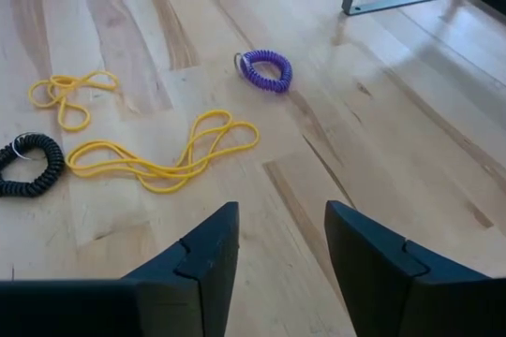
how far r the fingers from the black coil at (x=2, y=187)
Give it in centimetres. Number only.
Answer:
19.8
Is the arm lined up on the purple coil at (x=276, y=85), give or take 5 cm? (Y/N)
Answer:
Y
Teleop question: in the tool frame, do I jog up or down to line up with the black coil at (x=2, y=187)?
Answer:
down
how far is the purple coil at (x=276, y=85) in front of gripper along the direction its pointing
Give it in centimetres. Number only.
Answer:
18.1
